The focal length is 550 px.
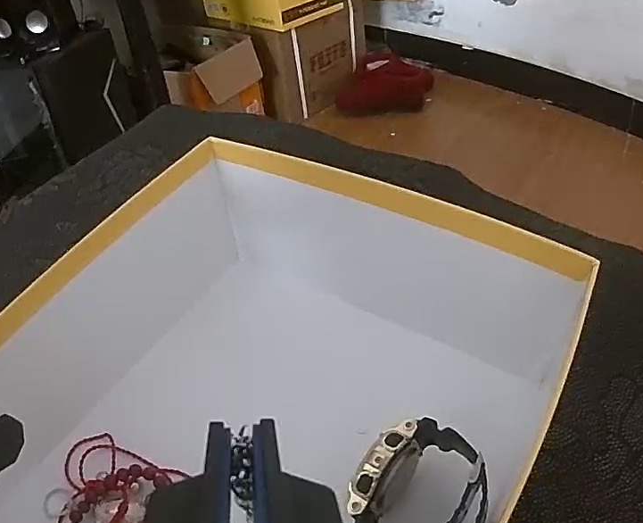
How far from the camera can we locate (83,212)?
47.5 centimetres

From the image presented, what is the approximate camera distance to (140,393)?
0.325 meters

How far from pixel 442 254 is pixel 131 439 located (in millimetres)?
210

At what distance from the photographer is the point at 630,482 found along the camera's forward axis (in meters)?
0.263

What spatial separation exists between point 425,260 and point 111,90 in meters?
0.965

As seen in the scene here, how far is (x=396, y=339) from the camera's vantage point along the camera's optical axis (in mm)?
346

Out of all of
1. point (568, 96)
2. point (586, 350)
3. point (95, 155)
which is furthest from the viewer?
point (568, 96)

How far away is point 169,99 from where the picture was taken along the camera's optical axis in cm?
101.3

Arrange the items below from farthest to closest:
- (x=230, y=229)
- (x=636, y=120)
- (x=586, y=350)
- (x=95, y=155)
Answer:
(x=636, y=120)
(x=95, y=155)
(x=230, y=229)
(x=586, y=350)

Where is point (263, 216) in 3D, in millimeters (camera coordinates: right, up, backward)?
(-38, 30, -359)

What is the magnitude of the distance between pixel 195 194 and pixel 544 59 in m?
1.389

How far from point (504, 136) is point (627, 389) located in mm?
1151

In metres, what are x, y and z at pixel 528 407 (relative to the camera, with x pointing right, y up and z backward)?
(0.125, -0.083, -0.302)

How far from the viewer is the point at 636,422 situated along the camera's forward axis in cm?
29.1

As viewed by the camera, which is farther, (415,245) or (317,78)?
(317,78)

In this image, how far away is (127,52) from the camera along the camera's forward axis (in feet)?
3.424

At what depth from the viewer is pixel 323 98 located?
1448 mm

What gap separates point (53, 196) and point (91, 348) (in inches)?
10.40

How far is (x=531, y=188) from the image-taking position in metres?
1.189

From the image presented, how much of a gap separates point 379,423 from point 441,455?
41mm

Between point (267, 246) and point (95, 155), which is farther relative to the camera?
point (95, 155)

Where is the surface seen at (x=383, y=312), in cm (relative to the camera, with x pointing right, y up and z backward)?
(4.1, -3.3, -35.4)

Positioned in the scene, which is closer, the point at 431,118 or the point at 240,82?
the point at 240,82
